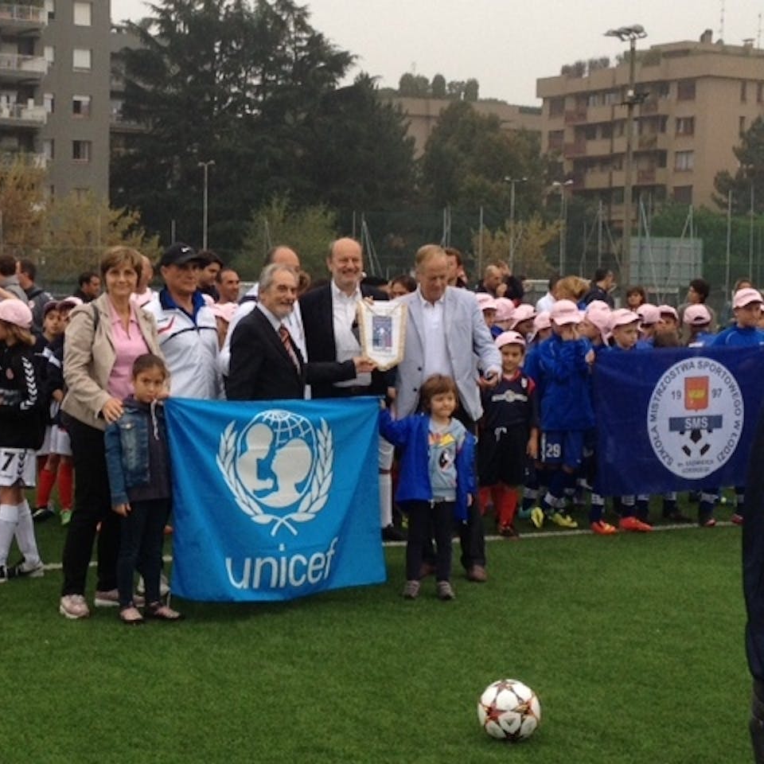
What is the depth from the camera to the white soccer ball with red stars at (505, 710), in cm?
648.4
